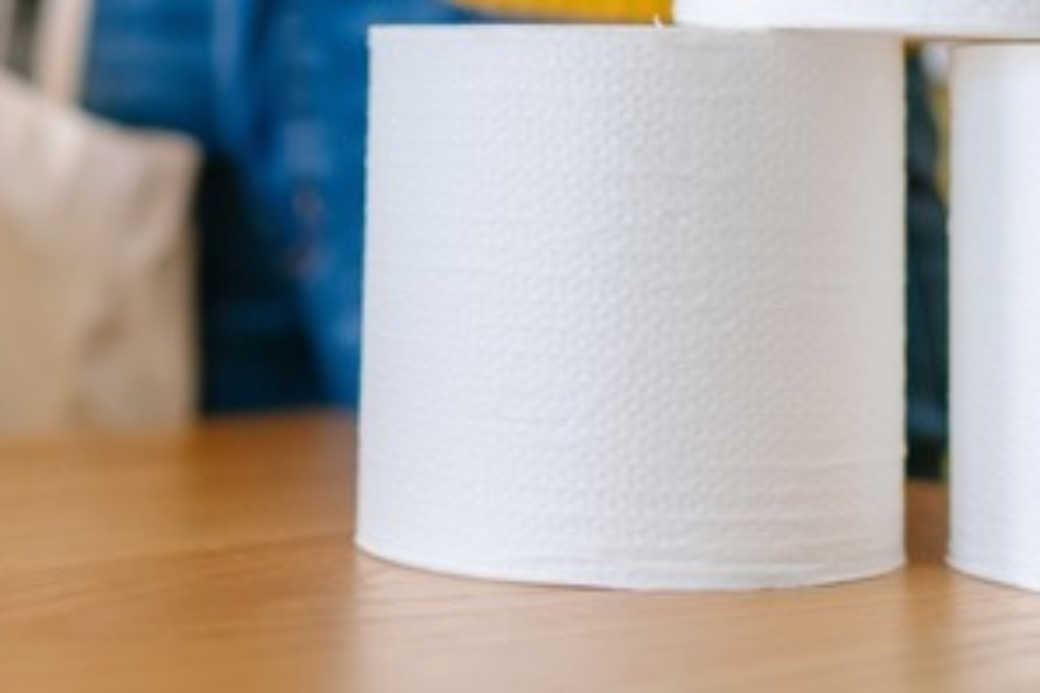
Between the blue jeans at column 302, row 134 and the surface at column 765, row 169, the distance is 45 centimetres.
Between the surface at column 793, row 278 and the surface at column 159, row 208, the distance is 53 centimetres.
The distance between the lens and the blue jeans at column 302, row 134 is 148 centimetres.
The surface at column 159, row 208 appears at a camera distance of 155 centimetres.
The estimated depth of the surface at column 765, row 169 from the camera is 104 centimetres.
